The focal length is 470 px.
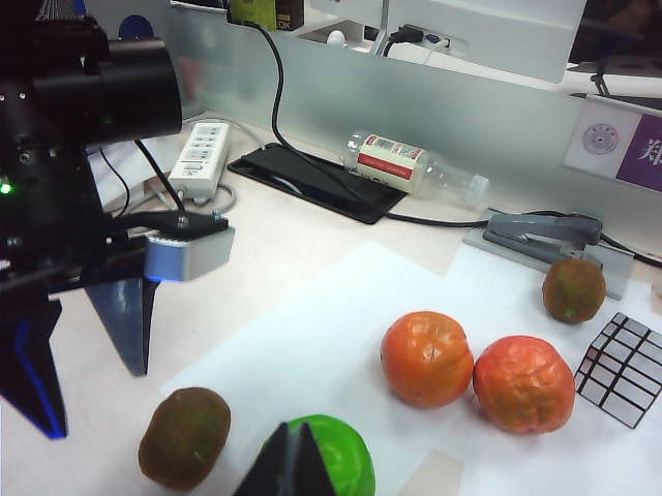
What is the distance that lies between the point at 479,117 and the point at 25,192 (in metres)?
0.52

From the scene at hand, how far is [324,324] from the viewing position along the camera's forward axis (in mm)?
475

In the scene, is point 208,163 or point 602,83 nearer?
point 208,163

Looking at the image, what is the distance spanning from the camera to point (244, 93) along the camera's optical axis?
82.7 cm

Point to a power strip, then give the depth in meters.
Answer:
(202, 145), 0.695 meters

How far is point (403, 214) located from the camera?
2.085 ft

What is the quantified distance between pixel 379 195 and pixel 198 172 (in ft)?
0.81

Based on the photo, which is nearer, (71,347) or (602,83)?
(71,347)

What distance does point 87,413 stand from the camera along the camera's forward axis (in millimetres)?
392

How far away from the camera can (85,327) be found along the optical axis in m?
0.47

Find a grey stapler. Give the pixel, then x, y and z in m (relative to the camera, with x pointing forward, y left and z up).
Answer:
(538, 233), at (0.550, -0.235, 0.016)

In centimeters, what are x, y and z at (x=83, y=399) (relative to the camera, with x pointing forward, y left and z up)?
(40.3, 21.6, -13.0)

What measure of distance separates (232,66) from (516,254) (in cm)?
56.2

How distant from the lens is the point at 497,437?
1.257 ft

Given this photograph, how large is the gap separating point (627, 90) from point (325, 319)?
71.5 centimetres

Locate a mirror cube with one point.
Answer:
(620, 366)

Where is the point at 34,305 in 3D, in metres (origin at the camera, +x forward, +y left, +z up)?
(0.224, 0.143, -0.028)

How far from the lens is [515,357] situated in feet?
1.18

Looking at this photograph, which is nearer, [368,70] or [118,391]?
[118,391]

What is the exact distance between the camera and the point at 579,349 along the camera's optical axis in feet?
1.50
